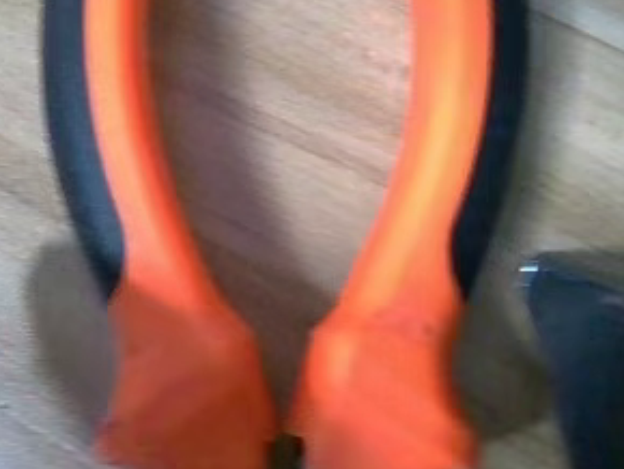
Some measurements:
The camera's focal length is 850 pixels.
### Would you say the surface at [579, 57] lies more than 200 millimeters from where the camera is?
nope

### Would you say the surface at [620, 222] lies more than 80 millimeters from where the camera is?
yep

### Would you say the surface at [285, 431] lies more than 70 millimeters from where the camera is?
yep

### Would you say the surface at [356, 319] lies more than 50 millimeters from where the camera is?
yep

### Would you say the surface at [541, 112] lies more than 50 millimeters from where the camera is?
yep

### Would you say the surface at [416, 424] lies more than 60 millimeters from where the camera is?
yep

